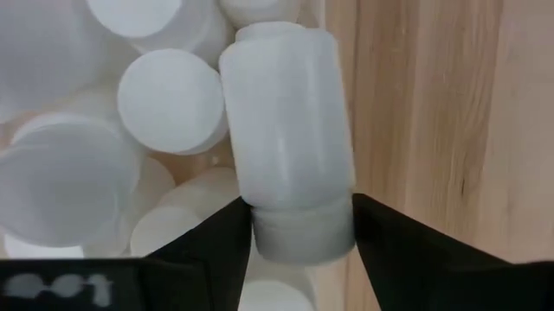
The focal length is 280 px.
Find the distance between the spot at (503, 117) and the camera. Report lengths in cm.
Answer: 15.8
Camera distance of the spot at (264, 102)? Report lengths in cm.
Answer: 8.0
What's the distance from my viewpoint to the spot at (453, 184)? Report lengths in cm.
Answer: 16.6
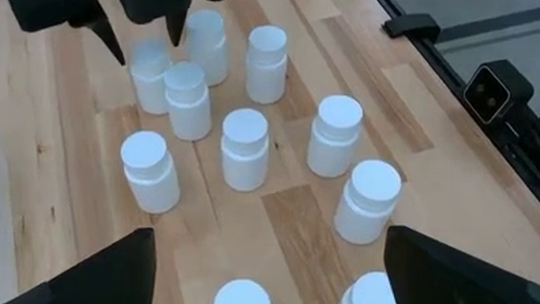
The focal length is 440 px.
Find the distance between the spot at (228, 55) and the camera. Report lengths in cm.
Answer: 50.6
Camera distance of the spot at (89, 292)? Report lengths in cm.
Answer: 6.7
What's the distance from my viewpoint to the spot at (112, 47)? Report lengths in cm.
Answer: 37.8
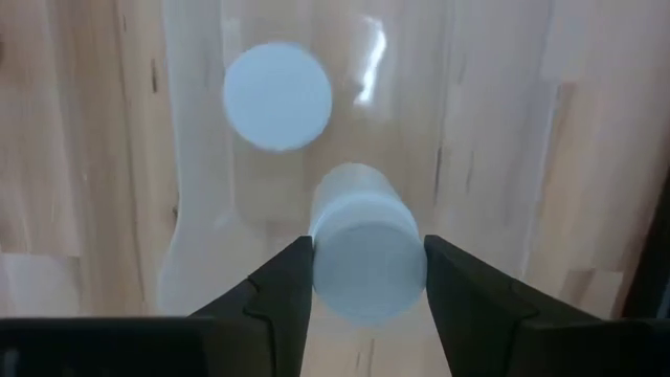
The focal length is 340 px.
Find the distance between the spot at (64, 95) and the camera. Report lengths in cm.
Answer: 17.9
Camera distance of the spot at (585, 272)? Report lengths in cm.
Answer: 22.5
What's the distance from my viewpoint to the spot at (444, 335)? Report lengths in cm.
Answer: 8.8
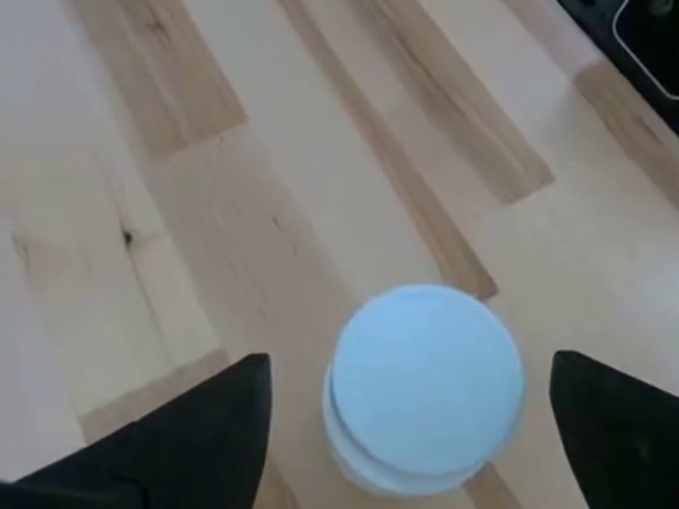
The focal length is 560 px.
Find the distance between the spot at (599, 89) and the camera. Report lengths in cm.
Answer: 21.7
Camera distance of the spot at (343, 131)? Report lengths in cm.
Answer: 20.8
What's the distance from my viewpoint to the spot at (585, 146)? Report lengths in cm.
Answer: 20.6
